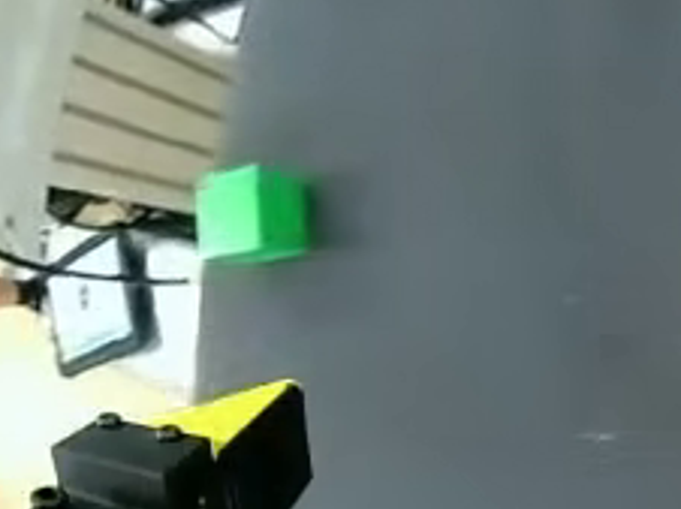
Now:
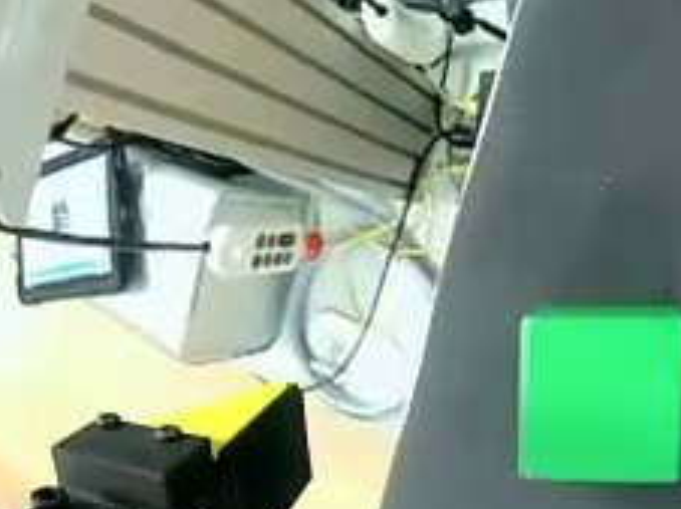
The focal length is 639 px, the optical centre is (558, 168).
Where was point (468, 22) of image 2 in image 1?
hidden
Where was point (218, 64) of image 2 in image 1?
[168, 137]
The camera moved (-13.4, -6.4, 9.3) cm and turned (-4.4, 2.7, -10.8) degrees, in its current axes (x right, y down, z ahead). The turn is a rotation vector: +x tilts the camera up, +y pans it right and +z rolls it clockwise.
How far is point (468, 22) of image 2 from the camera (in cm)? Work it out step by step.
In image 1: hidden, so can't triangulate
Estimated depth ≈ 90.3 cm
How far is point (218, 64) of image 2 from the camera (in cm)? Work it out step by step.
In image 1: (168, 137)
Lens distortion: too large to triangulate
Estimated depth ≈ 39.9 cm
